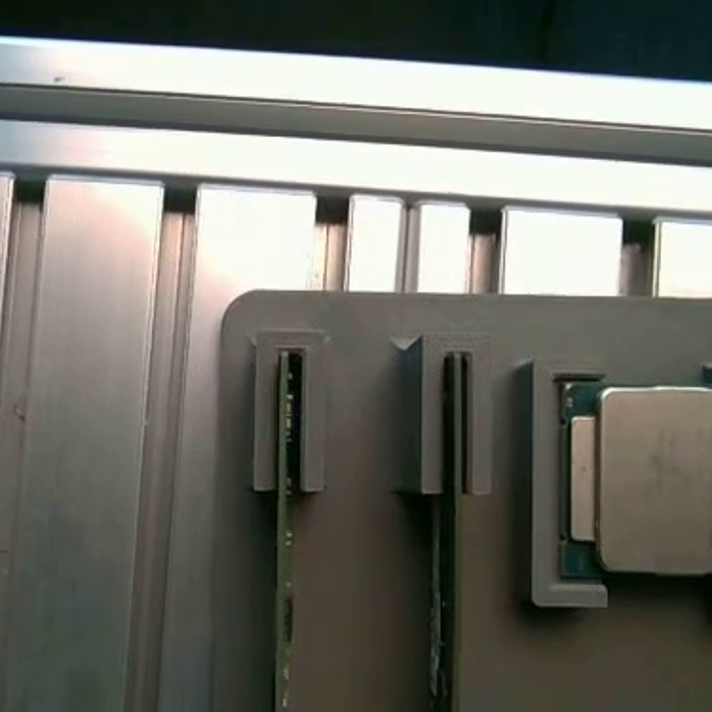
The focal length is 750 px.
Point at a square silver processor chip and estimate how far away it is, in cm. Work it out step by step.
Position in the image: (678, 449)
Edges: (679, 388), (679, 574)
Apparent size = 574 − 388 = 186 px
Actual size ≈ 4.2 cm
Distance = focal length × actual size / apparent size = 750 × 4.2 / 186 = 16.9 cm
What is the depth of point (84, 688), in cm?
19.1
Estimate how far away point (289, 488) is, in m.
0.166
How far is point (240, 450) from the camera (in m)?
0.188
